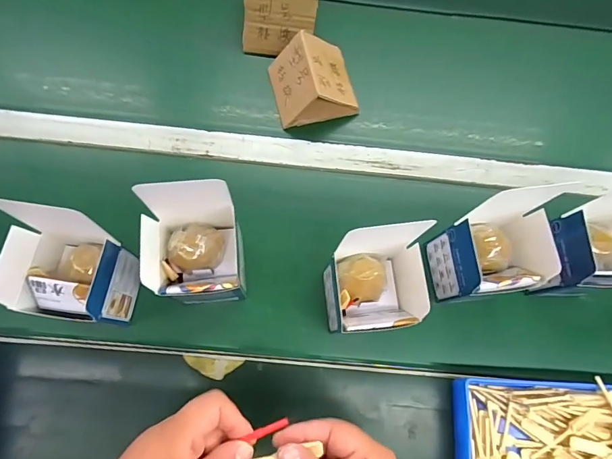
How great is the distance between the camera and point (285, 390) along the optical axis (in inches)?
18.08

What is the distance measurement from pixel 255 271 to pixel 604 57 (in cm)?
117.2

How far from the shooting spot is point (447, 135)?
1.897 ft

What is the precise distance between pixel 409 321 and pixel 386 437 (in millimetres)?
150

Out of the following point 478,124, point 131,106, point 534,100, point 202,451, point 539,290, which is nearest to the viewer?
point 202,451

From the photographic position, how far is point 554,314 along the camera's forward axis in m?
0.518

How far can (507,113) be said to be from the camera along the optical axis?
4.292 ft

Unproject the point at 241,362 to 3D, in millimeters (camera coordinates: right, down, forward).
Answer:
(-76, 158, 461)

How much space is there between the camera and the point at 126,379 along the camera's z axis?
0.459 m

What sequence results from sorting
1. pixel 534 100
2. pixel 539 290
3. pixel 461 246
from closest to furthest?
pixel 461 246, pixel 539 290, pixel 534 100

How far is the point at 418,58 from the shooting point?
1407 mm

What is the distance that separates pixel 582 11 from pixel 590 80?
198 mm

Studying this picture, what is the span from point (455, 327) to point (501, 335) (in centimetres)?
5.9

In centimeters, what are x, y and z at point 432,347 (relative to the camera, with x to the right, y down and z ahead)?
(16.3, 15.1, 50.3)

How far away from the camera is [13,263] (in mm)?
372

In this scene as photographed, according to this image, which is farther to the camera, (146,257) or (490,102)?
(490,102)

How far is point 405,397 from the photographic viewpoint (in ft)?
1.519

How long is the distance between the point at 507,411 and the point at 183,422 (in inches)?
14.36

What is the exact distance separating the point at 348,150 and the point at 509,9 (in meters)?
0.910

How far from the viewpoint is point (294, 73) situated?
0.529m

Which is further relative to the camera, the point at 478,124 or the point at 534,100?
the point at 478,124

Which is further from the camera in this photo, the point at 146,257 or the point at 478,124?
the point at 478,124

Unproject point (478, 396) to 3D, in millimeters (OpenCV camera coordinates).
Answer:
(199, 193, 453)
